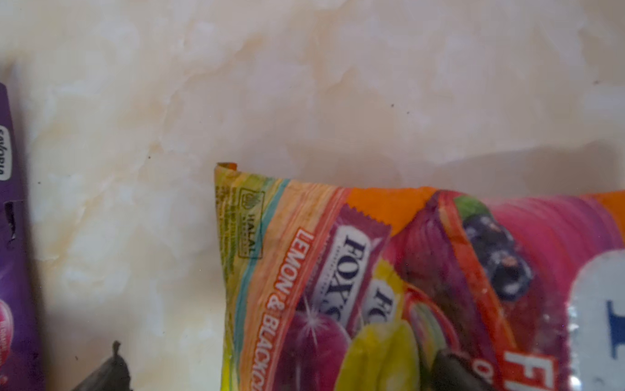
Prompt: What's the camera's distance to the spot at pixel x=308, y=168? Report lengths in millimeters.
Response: 130

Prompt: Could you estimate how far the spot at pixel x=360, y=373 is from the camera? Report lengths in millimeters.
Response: 84

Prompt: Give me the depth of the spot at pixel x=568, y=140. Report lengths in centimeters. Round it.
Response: 13

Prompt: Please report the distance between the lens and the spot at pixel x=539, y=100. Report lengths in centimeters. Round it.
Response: 13

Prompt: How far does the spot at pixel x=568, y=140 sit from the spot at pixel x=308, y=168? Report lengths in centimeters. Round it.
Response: 10

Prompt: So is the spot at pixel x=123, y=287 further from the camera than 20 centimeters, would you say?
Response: No.

